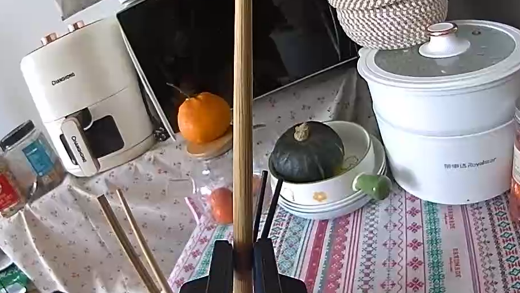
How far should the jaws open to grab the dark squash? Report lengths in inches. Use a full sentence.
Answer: The estimated width of the dark squash is 3.8 inches.
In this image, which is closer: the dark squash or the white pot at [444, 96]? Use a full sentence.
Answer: Of the white pot at [444, 96] and the dark squash, the one nearer the lens is the white pot.
